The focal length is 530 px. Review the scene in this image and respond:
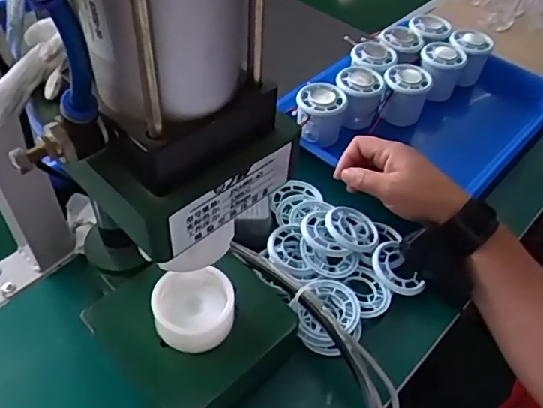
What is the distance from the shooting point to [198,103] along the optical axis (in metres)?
0.226

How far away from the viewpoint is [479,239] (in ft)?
1.571

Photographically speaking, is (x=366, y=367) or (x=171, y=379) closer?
(x=171, y=379)

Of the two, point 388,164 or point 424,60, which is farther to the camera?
point 424,60

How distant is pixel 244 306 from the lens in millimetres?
430

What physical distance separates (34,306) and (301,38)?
1.909 ft

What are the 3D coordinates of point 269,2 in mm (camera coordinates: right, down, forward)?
(-3, -311, 813)

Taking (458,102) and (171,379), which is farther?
(458,102)

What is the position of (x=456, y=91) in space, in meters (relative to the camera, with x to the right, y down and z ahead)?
(0.268, -0.164, 0.763)

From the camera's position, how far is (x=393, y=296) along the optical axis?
0.491m

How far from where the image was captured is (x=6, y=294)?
18.62 inches

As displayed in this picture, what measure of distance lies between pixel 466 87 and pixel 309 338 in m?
0.490

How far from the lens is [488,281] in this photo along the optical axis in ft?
1.564

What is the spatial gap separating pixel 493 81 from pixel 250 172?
62.2cm

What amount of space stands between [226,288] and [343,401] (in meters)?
0.151

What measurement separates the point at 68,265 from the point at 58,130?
0.299 metres

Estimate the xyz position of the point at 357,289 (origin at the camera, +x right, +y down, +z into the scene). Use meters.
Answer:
(0.082, 0.082, 0.504)

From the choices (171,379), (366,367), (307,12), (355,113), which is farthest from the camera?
(307,12)

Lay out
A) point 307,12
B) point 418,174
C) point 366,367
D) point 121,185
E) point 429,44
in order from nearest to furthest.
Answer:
point 121,185 < point 366,367 < point 418,174 < point 429,44 < point 307,12

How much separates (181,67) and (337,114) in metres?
0.412

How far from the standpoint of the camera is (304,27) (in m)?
0.831

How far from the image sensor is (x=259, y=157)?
25.6 cm

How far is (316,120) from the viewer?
1.997ft
